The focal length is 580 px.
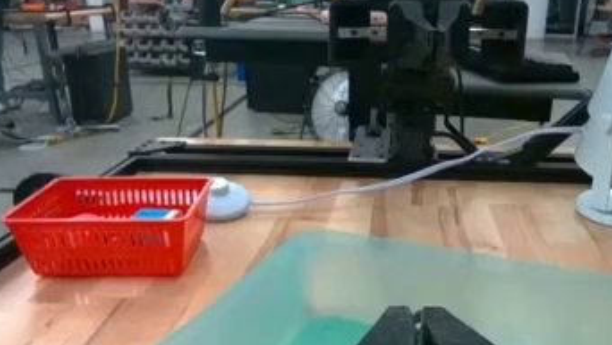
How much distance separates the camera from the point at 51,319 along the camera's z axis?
0.361 meters

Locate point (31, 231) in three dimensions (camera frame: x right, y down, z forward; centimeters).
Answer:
(-18.7, 4.2, 41.4)

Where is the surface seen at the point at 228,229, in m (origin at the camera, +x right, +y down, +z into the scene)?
(-0.059, 0.045, 0.458)

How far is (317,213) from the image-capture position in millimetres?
478

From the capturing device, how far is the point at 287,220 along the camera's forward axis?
18.40 inches

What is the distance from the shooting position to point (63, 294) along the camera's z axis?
1.269 ft

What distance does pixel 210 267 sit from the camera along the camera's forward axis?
41.0 cm

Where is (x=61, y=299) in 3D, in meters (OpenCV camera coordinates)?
(-0.155, 0.082, 0.380)

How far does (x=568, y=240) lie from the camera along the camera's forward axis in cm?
42.2

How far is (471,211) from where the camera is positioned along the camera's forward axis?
46.7cm

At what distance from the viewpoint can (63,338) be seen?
34.1cm

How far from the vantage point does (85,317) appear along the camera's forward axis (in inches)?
14.23
